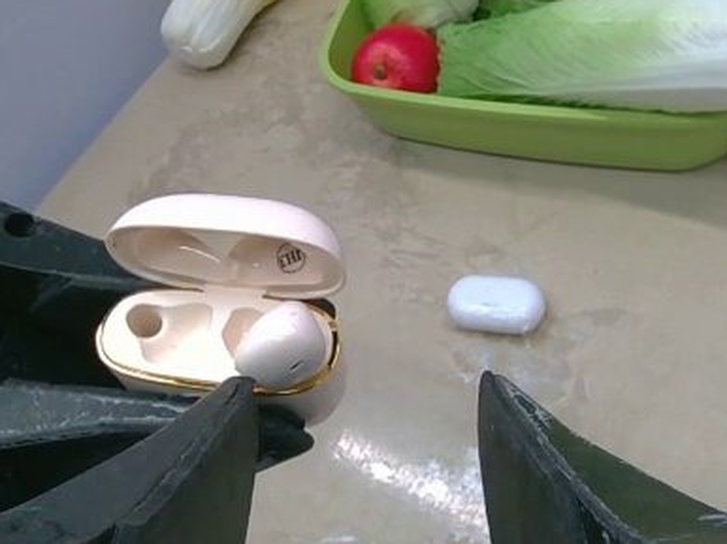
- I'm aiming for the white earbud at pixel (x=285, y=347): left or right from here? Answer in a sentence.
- To line up with the white earbud at pixel (x=285, y=347), the gripper must shift left.
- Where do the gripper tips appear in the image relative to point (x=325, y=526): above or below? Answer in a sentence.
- The gripper tips appear above point (x=325, y=526) in the image.
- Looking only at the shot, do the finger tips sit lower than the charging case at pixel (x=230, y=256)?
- Yes.
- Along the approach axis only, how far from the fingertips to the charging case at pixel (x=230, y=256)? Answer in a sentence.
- The forward offset of the charging case at pixel (x=230, y=256) from the gripper's fingertips along the gripper's pointing direction is 2.7 centimetres.
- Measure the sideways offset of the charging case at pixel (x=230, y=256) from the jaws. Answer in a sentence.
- Measured left/right from the fingertips, the charging case at pixel (x=230, y=256) sits 2.9 centimetres left.
